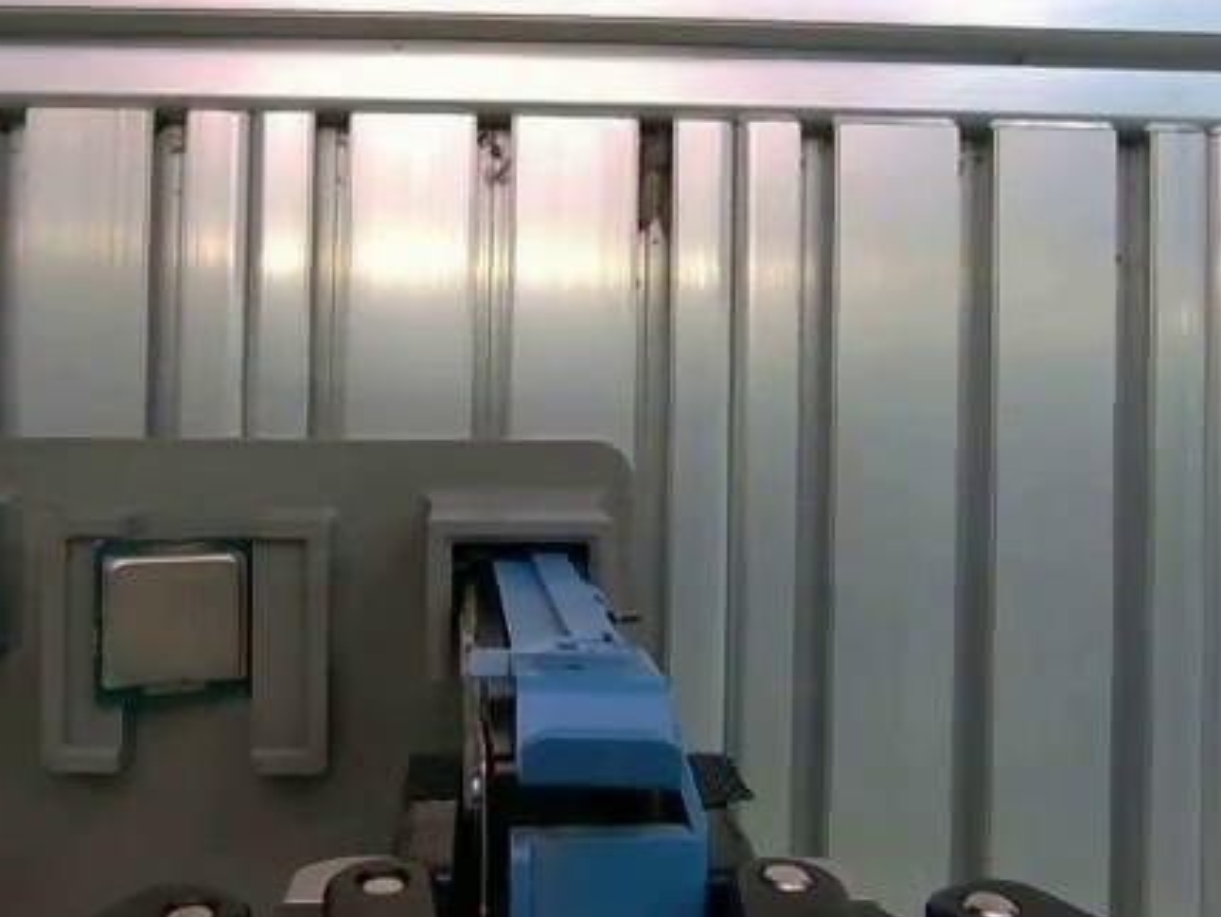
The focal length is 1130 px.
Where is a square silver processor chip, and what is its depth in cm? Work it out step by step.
Position in the image: (174, 600)
Edges: (100, 620), (245, 620)
Size in pixels = 245 − 100 = 145 px
Physical size ≈ 3.2 cm
Depth = focal length × physical size ÷ size in pixels = 1130 × 3.2 ÷ 145 = 24.9 cm
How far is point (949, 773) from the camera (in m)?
0.28
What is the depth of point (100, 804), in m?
0.26
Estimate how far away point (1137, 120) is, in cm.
28.0
